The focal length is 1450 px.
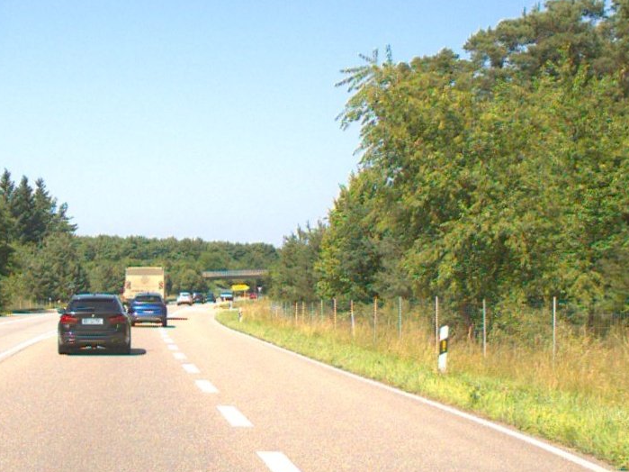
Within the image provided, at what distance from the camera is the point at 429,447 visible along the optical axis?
48.8 ft

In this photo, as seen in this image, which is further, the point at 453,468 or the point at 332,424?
the point at 332,424

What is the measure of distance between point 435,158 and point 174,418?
983 inches

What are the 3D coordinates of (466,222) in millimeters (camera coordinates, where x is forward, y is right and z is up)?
(39681, 4019, 325)

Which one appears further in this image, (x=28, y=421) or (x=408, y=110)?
(x=408, y=110)

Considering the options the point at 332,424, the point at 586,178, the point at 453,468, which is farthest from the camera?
the point at 586,178

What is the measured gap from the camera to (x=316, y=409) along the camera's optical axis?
1941 cm

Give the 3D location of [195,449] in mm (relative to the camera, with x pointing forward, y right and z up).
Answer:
(14125, -1152, -1980)

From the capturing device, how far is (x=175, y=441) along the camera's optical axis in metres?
14.8

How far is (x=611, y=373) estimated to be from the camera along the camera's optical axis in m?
21.4

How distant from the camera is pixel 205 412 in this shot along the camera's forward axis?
18.5 metres

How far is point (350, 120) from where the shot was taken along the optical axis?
134 feet

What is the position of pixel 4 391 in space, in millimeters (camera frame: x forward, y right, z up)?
(21979, -4774, -2281)

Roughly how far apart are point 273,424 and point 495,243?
86.6 feet

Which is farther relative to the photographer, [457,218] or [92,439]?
[457,218]

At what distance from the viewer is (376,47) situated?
44475 millimetres

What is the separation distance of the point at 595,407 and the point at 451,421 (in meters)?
1.69

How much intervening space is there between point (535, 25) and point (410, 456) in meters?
63.6

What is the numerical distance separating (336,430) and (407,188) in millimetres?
25198

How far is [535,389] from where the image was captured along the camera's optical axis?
2122cm

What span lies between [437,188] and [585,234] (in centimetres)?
1098

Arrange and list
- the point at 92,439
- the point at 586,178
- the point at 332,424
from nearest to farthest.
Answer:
the point at 92,439 < the point at 332,424 < the point at 586,178

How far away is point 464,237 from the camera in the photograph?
41.3 m
